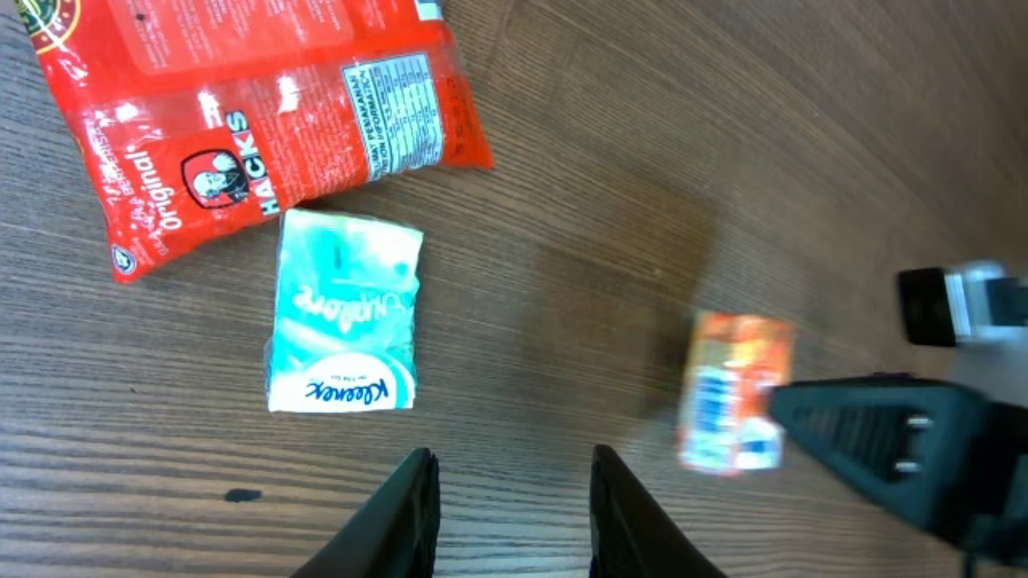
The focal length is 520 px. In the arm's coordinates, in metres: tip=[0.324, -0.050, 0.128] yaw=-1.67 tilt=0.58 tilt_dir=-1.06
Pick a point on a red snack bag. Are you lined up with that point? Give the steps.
Red snack bag: at (248, 105)
Where the gripper would land: (367, 344)
Error right in the image ≈ -0.035 m
Error up in the image ≈ 0.080 m
Image right, in the arm's axes = (cos(yaw), sin(yaw)) = (cos(-1.67), sin(-1.67)) = (-0.099, -0.995)
Image up, in the arm's axes = (-sin(yaw), cos(yaw)) = (0.995, -0.099)
Move = error right · image right + error up · image up = -0.035 · (-0.099, -0.995) + 0.080 · (0.995, -0.099) = (0.083, 0.027) m
Goal = tip + move = (0.324, -0.050) + (0.083, 0.027) = (0.407, -0.023) m
Distance to move = √(0.083² + 0.027²) = 0.087 m
Lined up (within 0.02 m)? 0.087 ≥ 0.02, so no
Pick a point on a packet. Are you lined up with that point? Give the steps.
Packet: at (341, 345)
Where the gripper would land: (367, 344)
Error right in the image ≈ -0.009 m
Error up in the image ≈ 0.000 m
Image right, in the arm's axes = (cos(yaw), sin(yaw)) = (cos(-1.67), sin(-1.67)) = (-0.099, -0.995)
Image up, in the arm's axes = (-sin(yaw), cos(yaw)) = (0.995, -0.099)
Move = error right · image right + error up · image up = -0.009 · (-0.099, -0.995) + 0.000 · (0.995, -0.099) = (0.001, 0.009) m
Goal = tip + move = (0.324, -0.050) + (0.001, 0.009) = (0.325, -0.041) m
Distance to move = √(0.001² + 0.009²) = 0.009 m
Lined up (within 0.02 m)? 0.009 < 0.02, so yes
